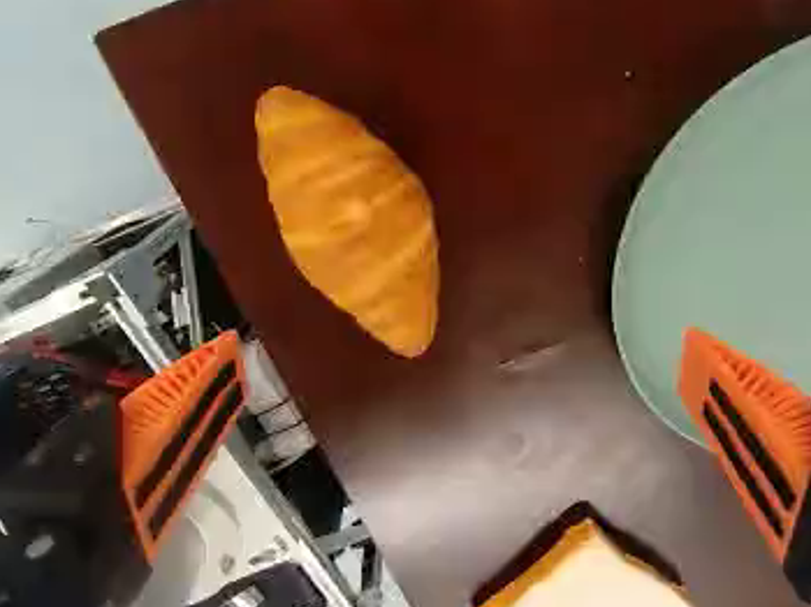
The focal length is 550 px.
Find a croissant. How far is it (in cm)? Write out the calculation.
Pixel: (355, 216)
Opposite edges: (254, 120), (436, 302)
Size in the image = sqrt((436 - 254)^2 + (302 - 120)^2) = 257 px
True size ≈ 12.1 cm
Depth = focal length * true size / size in the image = 550 * 12.1 / 257 = 25.9 cm
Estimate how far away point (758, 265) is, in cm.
31.1
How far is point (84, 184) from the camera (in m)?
1.020
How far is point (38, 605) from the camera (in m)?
0.093
